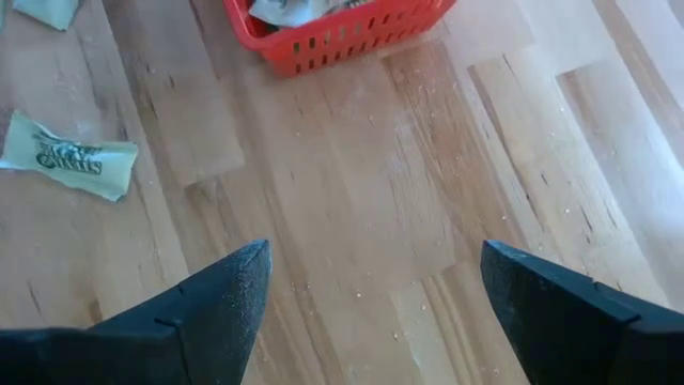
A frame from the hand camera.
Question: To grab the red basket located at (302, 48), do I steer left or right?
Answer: left

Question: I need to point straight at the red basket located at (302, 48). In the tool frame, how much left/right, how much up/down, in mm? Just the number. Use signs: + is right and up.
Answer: [-30, 62]

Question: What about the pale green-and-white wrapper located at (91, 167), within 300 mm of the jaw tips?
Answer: Yes

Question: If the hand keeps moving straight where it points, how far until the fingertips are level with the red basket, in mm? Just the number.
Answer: 70

